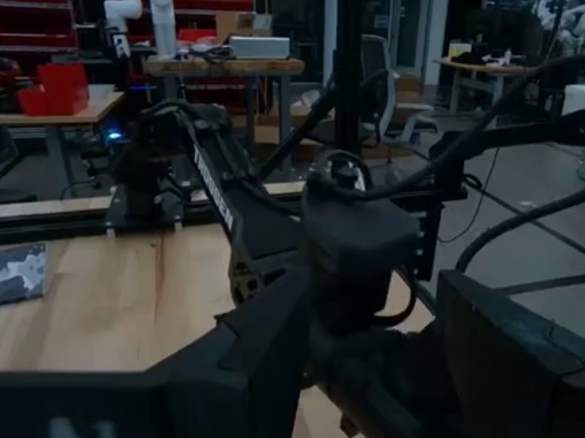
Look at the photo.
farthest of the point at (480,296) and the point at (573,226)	the point at (573,226)
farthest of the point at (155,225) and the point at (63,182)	the point at (63,182)
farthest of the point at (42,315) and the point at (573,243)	the point at (573,243)
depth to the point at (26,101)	2.29 m
